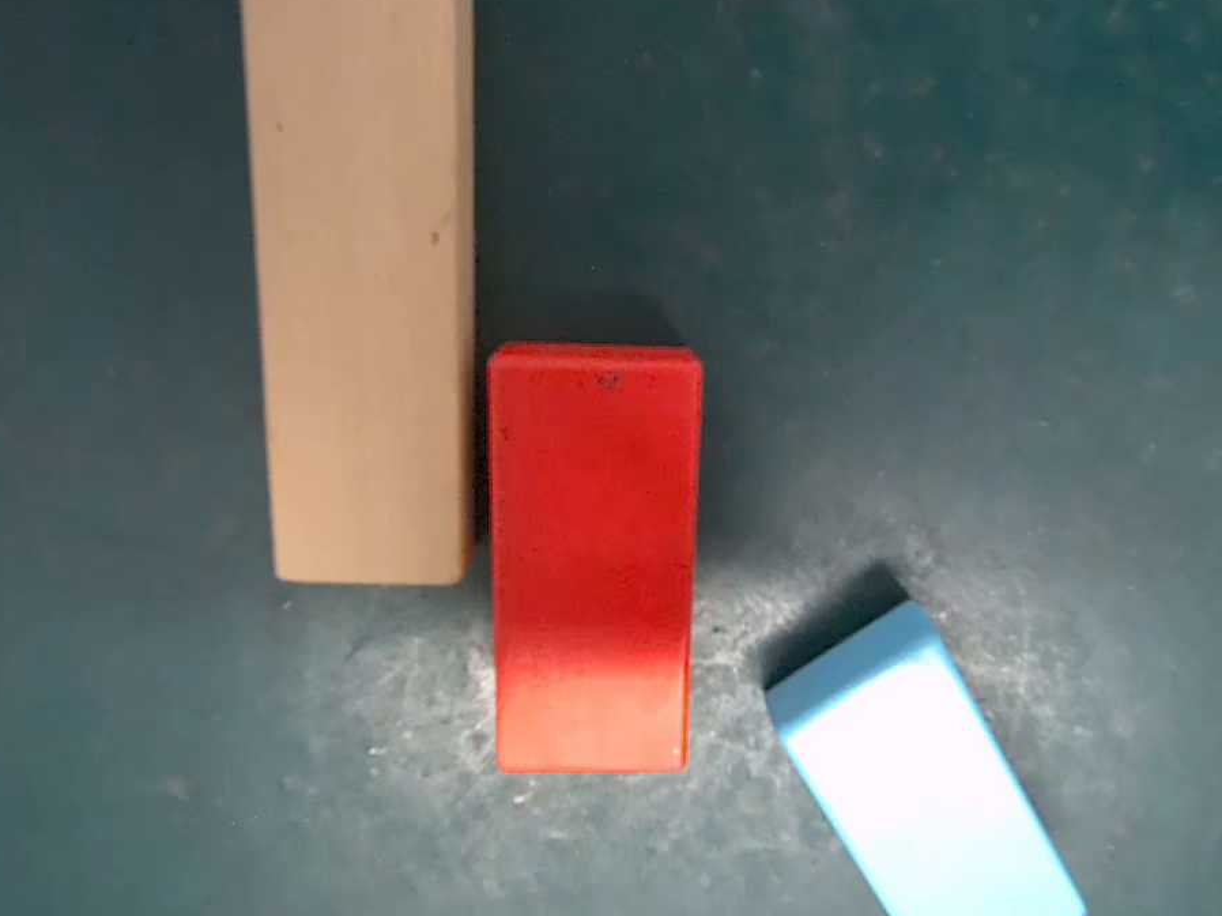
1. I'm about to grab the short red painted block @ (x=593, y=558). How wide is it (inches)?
1.0 inches
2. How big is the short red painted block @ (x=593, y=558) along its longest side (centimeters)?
Roughly 5.4 centimeters.
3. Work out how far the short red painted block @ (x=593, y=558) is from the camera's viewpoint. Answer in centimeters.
About 11.8 centimeters.
